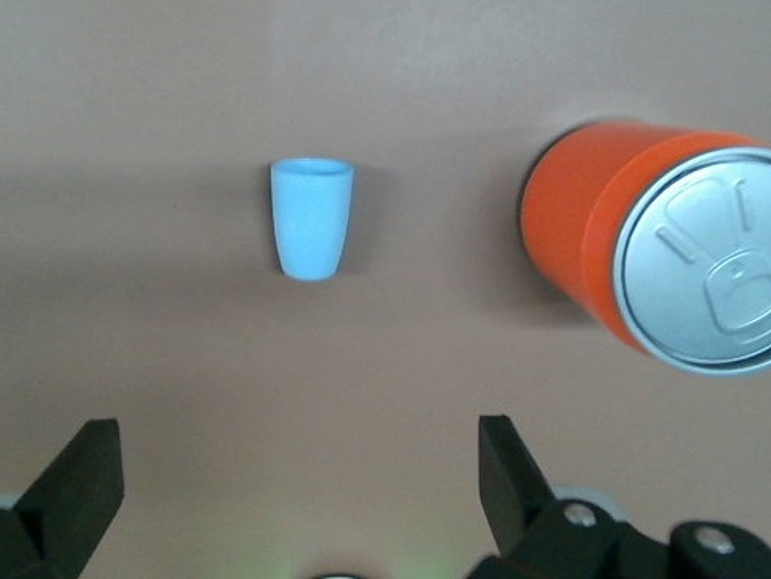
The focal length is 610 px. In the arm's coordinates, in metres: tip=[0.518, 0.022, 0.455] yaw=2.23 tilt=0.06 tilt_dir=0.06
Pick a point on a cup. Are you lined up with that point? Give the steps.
Cup: pixel (311, 187)
Spot straight below the gripper: (340, 197)
Offset right in the picture ≈ -0.025 m
Offset up in the picture ≈ 0.010 m
Picture right, in the arm's axes = (cos(yaw), sin(yaw)) = (cos(2.23), sin(2.23)) = (-0.612, 0.790)
Picture up, in the arm's axes = (-sin(yaw), cos(yaw)) = (-0.790, -0.612)
Move = offset right × picture right + offset up × picture up = -0.025 × (-0.612, 0.790) + 0.010 × (-0.790, -0.612) = (0.007, -0.026) m
New position = tip + move = (0.518, 0.022) + (0.007, -0.026) = (0.525, -0.004) m
Length of the move = √(0.007² + (-0.026)²) = 0.027 m
Lined up (within 0.02 m)? 0.027 ≥ 0.02, so no
